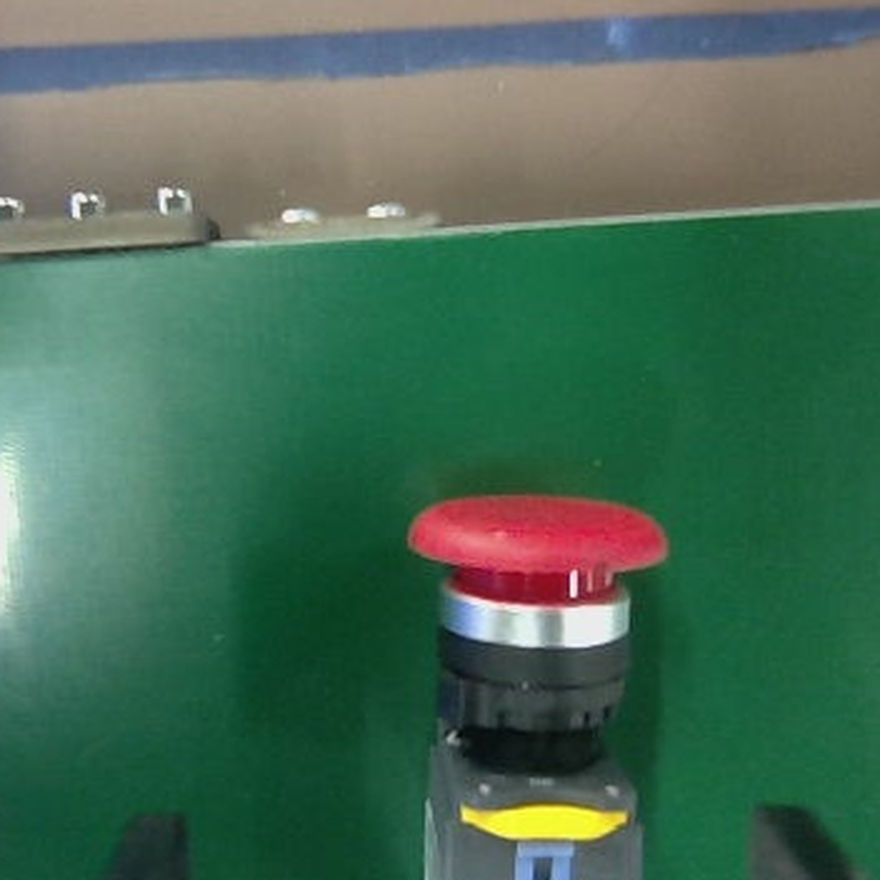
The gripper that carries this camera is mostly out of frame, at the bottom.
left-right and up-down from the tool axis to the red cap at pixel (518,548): Right by 1.1 cm / up by 3.8 cm
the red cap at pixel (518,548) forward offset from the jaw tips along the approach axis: 2.8 cm
